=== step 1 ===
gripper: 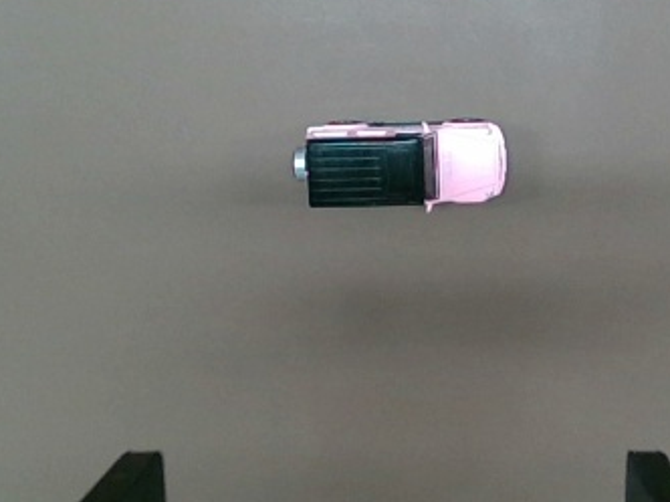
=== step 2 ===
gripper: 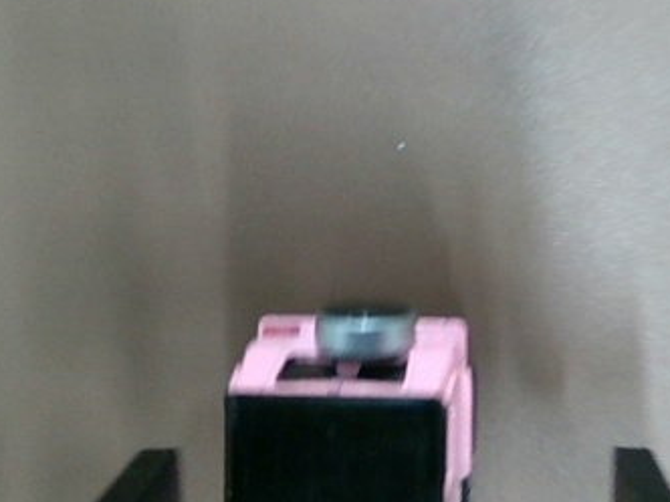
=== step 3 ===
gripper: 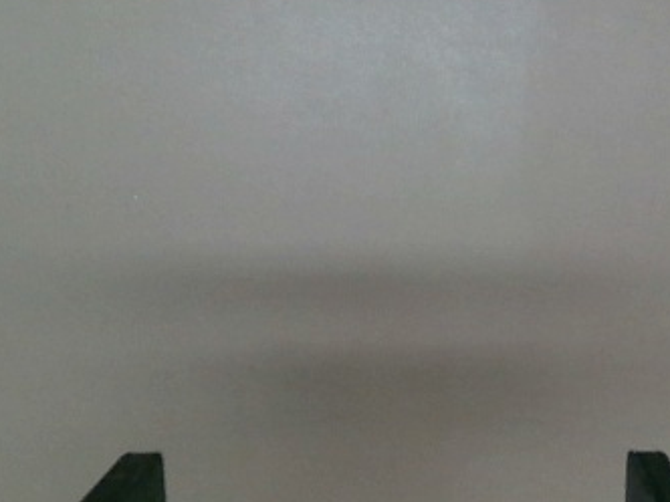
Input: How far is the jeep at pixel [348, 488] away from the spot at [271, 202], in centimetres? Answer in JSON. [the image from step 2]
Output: {"result_cm": 7}
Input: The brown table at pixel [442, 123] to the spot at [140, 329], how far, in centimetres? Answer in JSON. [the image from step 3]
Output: {"result_cm": 26}
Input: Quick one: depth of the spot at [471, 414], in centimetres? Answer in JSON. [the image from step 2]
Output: {"result_cm": 18}
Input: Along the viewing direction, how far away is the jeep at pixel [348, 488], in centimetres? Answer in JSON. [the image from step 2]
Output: {"result_cm": 15}
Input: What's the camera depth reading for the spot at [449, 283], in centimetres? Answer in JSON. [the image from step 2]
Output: {"result_cm": 18}
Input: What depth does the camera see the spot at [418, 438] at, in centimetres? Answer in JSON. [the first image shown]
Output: {"result_cm": 57}
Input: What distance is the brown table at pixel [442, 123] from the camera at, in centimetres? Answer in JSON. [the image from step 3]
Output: {"result_cm": 54}
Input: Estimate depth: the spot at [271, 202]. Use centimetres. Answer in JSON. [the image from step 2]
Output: {"result_cm": 19}
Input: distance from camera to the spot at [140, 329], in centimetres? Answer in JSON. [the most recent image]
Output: {"result_cm": 59}
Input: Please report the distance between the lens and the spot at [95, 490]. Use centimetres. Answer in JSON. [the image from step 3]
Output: {"result_cm": 15}
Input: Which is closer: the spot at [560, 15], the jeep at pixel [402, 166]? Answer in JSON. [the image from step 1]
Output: {"result": "jeep at pixel [402, 166]"}
